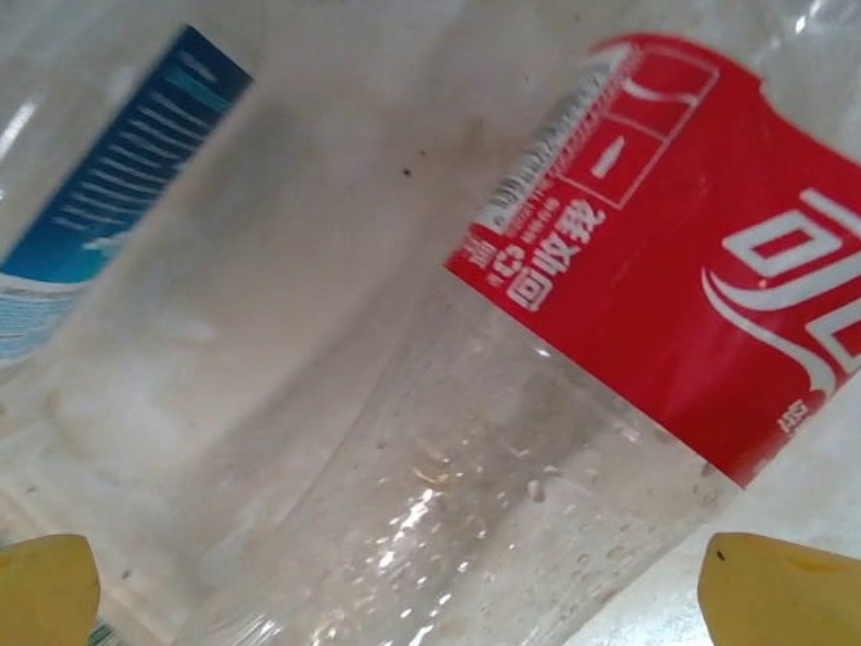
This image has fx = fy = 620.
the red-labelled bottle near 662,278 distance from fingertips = 5.6 cm
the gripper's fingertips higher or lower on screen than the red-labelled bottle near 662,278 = lower
